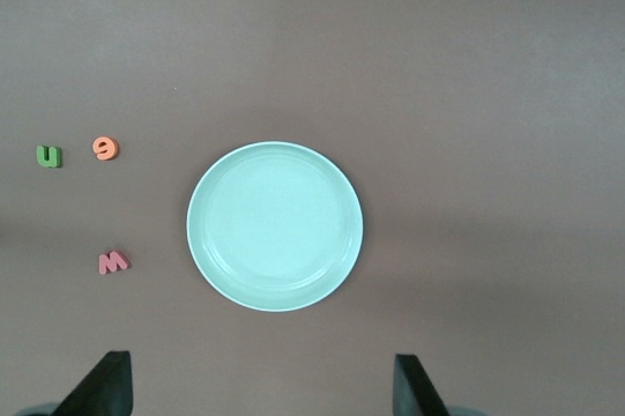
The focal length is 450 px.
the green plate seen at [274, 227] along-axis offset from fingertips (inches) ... 14
